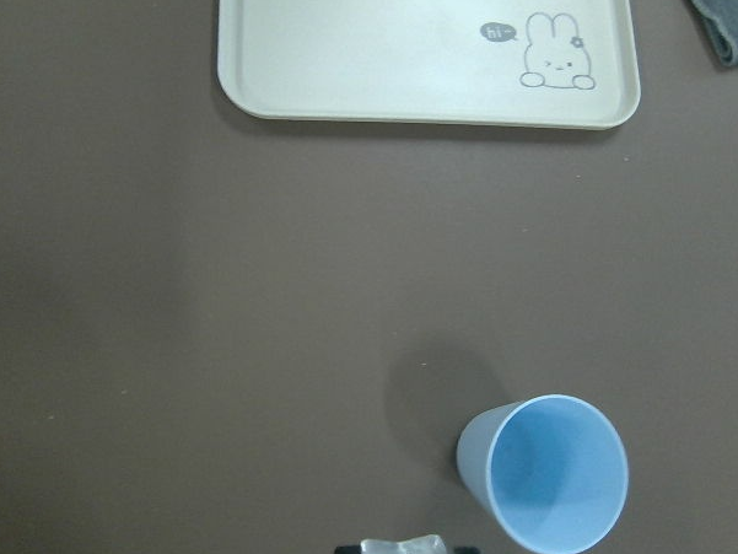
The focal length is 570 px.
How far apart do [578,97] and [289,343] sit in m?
0.280

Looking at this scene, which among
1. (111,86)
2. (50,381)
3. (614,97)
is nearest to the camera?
(50,381)

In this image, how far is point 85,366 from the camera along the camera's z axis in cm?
34.1

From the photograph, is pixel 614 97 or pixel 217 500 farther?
pixel 614 97

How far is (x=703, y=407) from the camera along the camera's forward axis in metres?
0.396

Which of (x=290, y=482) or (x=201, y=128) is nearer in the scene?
(x=290, y=482)

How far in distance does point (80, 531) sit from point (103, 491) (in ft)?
0.078

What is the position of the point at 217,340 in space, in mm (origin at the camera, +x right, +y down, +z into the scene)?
(-94, 40, 356)

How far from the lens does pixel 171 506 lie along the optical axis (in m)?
0.334

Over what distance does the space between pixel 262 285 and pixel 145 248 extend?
0.250 feet

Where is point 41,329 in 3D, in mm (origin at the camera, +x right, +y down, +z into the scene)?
(-196, 32, 341)

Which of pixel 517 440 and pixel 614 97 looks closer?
pixel 517 440

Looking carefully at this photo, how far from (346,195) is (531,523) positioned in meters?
0.232

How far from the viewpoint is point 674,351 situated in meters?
0.401

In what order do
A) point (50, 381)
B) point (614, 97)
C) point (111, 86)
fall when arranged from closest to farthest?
point (50, 381), point (111, 86), point (614, 97)

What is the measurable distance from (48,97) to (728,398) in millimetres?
503

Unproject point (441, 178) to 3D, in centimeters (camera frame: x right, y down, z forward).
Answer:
(5.1, -6.9, 39.9)

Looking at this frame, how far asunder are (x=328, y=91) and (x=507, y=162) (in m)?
0.137

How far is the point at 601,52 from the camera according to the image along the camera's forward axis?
0.438 meters

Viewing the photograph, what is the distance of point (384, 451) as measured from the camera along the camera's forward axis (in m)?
0.358

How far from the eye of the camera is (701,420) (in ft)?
1.294

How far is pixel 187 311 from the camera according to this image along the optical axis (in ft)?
1.168

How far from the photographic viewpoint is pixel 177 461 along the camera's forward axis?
1.111 feet
